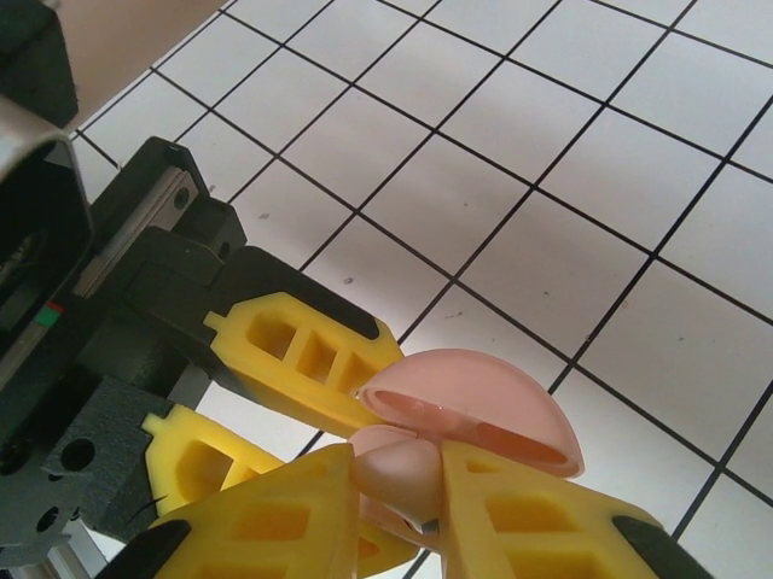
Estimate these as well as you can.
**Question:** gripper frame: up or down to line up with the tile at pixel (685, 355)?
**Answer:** Down.

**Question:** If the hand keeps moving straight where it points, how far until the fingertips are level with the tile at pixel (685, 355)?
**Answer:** 7.4 in.

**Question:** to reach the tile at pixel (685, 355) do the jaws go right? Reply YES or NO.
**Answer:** YES

